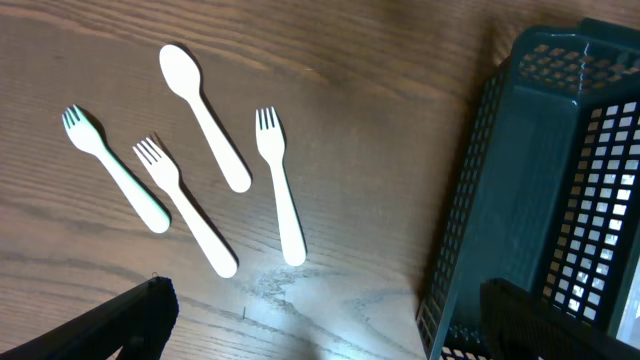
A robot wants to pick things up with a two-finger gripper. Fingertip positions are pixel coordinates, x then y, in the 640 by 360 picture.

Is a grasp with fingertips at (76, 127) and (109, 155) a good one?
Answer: No

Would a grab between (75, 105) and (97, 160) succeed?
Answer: No

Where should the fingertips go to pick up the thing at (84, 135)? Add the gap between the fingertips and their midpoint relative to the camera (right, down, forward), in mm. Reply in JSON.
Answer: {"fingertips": [[69, 148], [105, 120]], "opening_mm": 47, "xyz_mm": [-240, -47, 328]}

